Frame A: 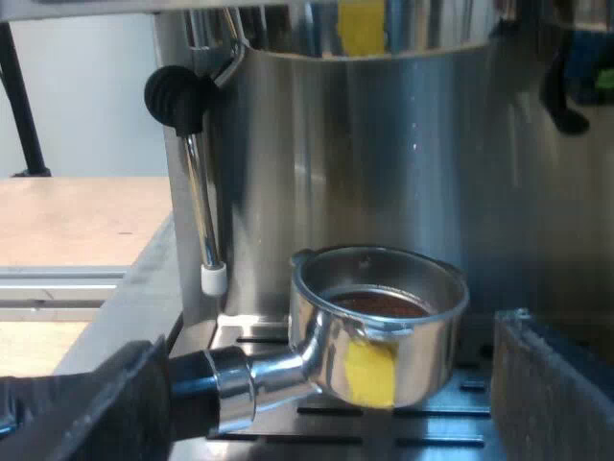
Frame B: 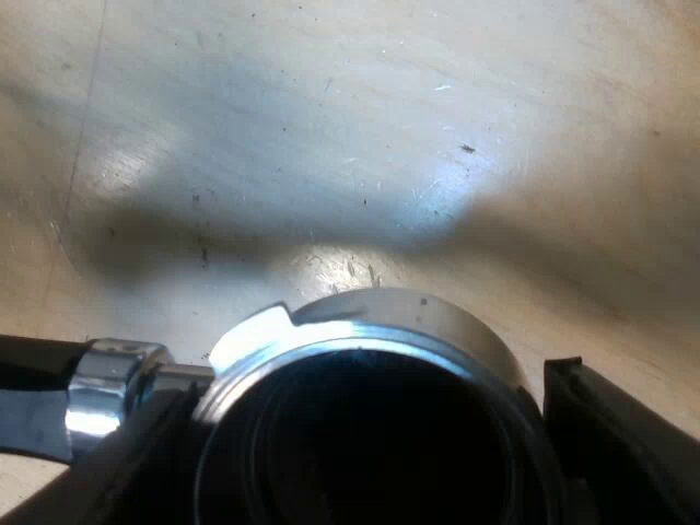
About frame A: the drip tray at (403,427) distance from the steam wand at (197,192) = 14.2 cm
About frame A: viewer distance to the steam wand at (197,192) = 28.1 cm
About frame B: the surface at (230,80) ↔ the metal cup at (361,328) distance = 16.8 cm
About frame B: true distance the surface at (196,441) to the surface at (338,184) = 14.9 cm
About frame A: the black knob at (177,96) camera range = 25.6 cm
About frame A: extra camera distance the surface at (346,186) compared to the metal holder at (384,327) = 10.9 cm
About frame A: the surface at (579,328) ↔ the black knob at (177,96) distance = 22.7 cm
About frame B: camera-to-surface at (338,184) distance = 23.8 cm
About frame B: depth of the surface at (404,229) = 23.4 cm
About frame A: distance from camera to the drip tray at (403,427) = 24.8 cm
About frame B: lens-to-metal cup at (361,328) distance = 10.0 cm
